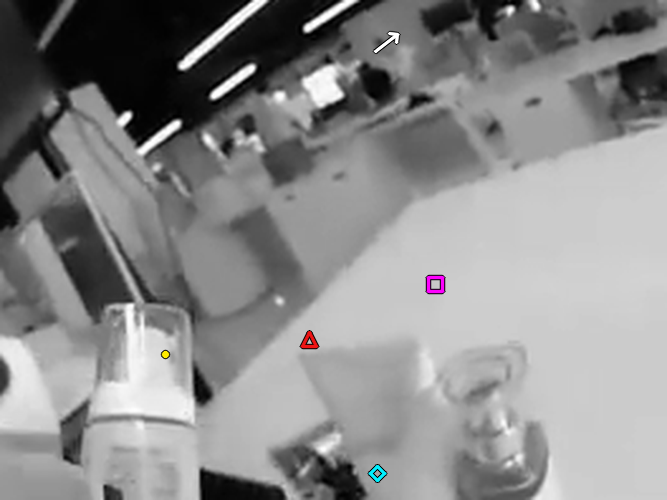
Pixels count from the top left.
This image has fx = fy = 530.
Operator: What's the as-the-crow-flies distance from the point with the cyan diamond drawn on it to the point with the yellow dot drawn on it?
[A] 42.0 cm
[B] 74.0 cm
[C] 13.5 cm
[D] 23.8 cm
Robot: [C]
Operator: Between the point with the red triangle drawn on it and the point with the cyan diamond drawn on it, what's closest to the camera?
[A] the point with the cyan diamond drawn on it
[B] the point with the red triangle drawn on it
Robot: [A]
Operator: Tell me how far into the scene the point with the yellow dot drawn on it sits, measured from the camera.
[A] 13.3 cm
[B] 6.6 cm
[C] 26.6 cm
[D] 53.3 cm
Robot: [A]
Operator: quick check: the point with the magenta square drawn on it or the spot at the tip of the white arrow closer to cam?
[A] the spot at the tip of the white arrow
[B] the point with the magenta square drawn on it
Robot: [B]
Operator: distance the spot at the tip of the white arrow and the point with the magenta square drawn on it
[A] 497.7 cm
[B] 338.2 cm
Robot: [A]
